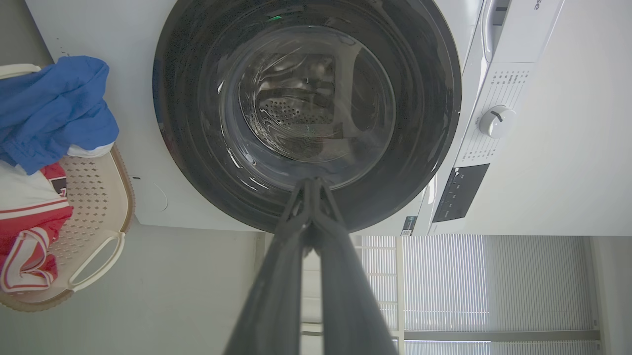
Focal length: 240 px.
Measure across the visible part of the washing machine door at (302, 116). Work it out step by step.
True span: about 48.4 cm
Edges: (162, 116), (458, 116)
Span in the image = 458 - 162 = 296 px
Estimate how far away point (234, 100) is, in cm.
45.2
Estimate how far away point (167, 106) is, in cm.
39.5
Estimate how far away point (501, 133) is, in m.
0.438
